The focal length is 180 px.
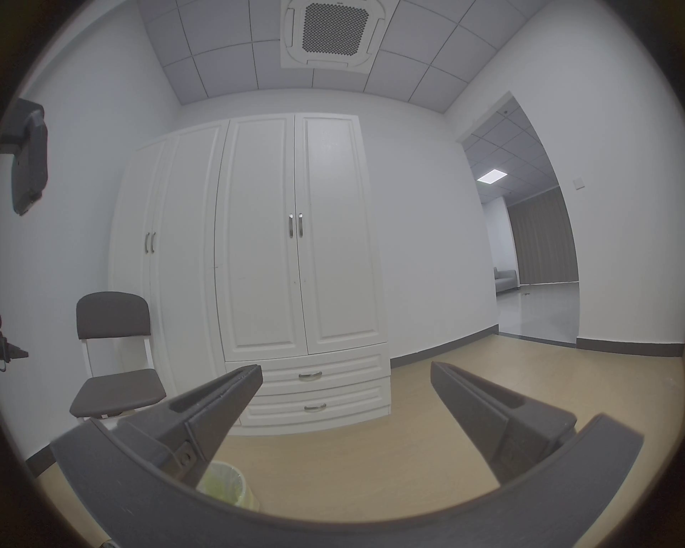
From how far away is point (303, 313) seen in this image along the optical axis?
821 millimetres

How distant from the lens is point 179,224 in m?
0.72

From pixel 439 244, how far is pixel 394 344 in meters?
1.01

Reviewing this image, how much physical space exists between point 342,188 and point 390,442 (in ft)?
4.13

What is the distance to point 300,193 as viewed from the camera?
853mm

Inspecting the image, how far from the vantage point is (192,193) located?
0.74m

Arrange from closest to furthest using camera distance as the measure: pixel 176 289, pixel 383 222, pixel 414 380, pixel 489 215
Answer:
pixel 176 289 → pixel 414 380 → pixel 383 222 → pixel 489 215

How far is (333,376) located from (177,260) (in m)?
0.95

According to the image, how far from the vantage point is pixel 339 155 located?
2.975 ft

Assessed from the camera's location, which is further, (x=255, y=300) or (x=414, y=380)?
(x=414, y=380)

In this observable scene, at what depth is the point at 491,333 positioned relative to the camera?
1727 mm

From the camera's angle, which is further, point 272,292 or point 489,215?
point 489,215

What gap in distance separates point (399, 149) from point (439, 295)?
148.5cm

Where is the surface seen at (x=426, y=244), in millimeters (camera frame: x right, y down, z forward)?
(765, -269, 1592)

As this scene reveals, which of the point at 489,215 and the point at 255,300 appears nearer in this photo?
the point at 255,300

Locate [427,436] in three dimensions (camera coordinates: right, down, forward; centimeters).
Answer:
(39.5, 75.8, 64.3)

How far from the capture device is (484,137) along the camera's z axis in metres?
2.27

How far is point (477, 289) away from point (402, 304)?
0.95m

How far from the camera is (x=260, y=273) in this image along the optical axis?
79.4 cm

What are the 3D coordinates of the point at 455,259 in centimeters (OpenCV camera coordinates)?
(111.0, -14.7, 165.7)

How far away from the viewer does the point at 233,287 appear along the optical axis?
76.5 centimetres

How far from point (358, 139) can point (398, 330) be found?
1.43m

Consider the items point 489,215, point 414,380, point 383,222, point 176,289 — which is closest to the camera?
point 176,289
